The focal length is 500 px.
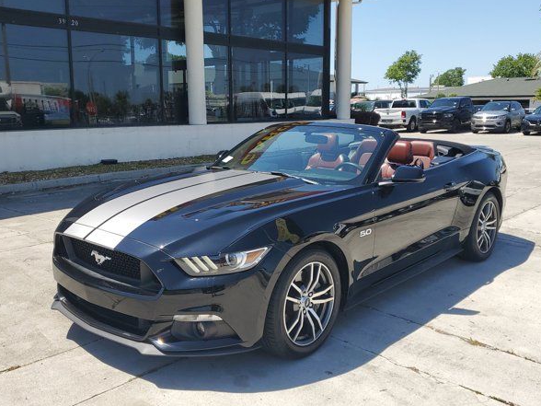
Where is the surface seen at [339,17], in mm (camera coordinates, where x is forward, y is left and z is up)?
(17328, -2398, 6416)

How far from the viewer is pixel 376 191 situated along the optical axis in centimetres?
385

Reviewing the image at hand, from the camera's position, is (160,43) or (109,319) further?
(160,43)

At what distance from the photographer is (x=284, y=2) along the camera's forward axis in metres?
15.6

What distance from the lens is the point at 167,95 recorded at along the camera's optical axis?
13234mm

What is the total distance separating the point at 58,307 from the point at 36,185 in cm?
666

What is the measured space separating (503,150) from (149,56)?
1215cm

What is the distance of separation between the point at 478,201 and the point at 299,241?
2.82 m

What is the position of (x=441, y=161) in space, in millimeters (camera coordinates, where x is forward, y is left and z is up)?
(5107, -1736, 421)

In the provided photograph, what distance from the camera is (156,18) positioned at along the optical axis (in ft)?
42.0

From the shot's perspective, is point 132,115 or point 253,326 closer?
point 253,326

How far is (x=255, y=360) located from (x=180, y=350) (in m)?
0.65

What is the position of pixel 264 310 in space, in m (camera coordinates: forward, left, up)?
(2.95, 0.03, -0.63)

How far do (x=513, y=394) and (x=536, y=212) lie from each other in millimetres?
5556

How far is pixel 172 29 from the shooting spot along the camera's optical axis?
43.1 feet

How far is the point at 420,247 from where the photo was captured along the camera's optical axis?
4321 millimetres

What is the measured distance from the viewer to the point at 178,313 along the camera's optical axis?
9.12ft

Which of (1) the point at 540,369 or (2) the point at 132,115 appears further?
(2) the point at 132,115

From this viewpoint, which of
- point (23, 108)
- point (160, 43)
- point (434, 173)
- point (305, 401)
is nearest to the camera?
point (305, 401)

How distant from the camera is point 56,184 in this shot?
9.56 metres

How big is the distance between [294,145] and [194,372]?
7.20 feet

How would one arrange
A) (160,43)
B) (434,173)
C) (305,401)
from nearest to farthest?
1. (305,401)
2. (434,173)
3. (160,43)

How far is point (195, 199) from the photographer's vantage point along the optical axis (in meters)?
3.47
